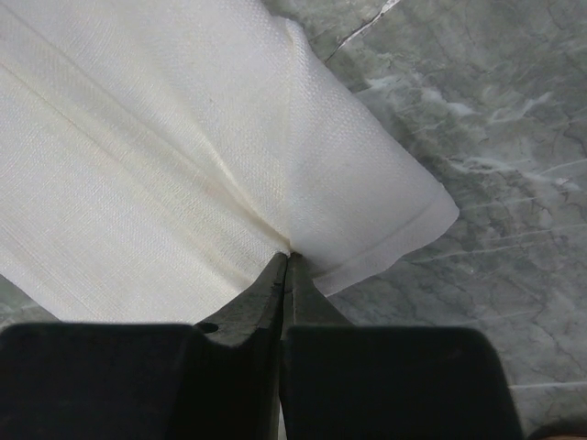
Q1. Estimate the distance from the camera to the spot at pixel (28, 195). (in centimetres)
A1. 15.9 centimeters

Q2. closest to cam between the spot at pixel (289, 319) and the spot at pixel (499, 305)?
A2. The spot at pixel (289, 319)

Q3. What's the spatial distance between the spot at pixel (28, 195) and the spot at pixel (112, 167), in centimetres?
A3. 4.6 centimeters

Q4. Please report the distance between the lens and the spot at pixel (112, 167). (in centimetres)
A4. 14.8 centimeters

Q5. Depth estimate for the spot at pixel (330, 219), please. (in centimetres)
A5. 14.0 centimeters

